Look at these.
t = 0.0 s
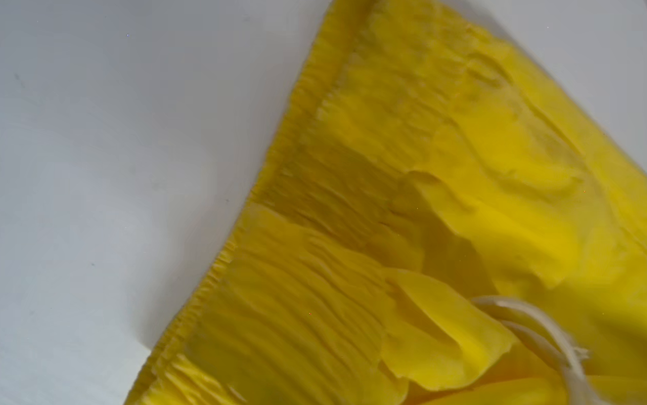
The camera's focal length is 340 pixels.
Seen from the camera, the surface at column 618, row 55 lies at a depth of 9.0in.
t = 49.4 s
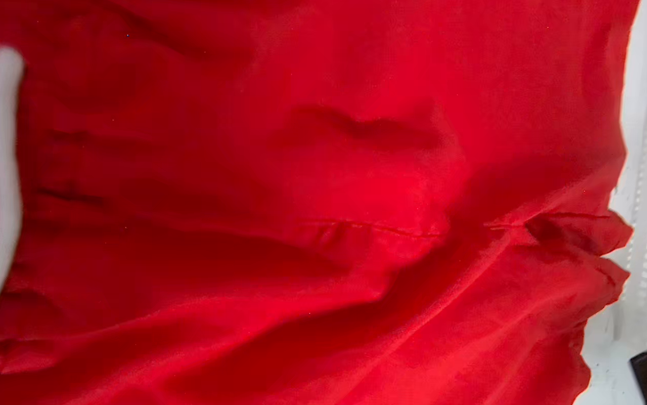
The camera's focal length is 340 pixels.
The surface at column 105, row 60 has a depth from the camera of 4.8in.
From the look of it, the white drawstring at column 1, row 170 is 4.3in from the camera.
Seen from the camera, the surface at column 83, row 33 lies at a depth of 4.7in.
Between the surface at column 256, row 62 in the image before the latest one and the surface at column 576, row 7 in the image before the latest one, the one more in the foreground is the surface at column 256, row 62 in the image before the latest one.
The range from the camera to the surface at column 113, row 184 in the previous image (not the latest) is 5.1in.
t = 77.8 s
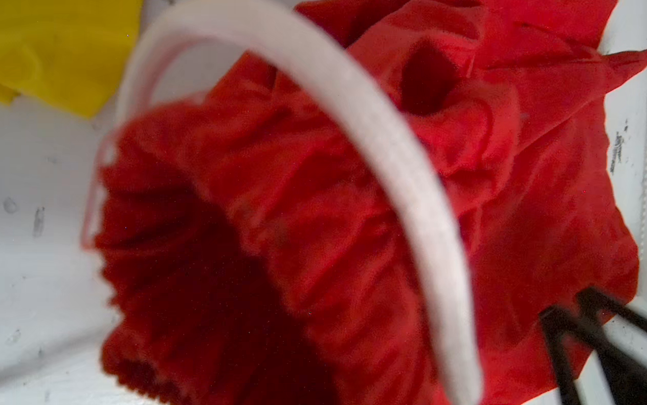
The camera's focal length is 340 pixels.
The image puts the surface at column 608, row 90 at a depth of 13.4in.
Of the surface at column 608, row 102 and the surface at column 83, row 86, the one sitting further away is the surface at column 608, row 102.
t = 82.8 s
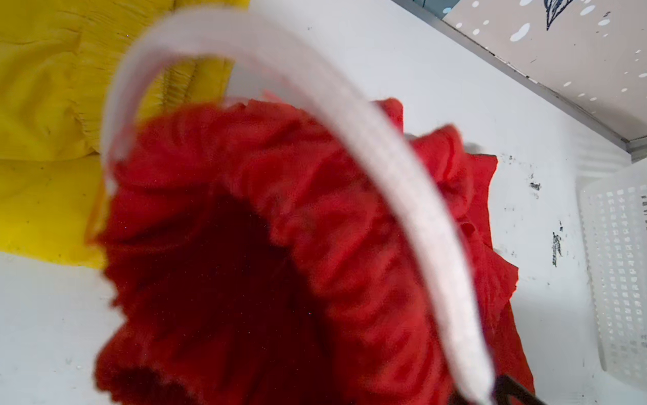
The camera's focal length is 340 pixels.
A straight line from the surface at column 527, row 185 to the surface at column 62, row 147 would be 21.0in long.
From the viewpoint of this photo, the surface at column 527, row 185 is 19.7in away.
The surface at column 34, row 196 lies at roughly 7.6in from the camera.
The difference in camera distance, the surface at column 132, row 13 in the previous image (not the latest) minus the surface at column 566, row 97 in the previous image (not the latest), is -6.3in.
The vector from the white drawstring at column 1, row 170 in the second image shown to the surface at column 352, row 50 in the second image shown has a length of 5.7in.
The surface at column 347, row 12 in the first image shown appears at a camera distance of 6.1in.
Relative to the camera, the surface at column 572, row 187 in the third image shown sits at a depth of 13.3in.
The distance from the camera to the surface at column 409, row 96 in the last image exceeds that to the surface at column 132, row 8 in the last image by 7.0in.
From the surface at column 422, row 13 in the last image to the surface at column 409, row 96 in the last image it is 5.5in.
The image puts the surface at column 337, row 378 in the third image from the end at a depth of 6.0in.
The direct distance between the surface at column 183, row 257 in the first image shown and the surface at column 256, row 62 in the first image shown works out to 3.2in.
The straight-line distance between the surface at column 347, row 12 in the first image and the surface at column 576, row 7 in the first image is 5.9in.
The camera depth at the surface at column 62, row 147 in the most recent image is 7.9in.
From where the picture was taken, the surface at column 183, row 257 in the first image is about 5.5in away.
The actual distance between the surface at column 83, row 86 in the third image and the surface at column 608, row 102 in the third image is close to 19.7in.
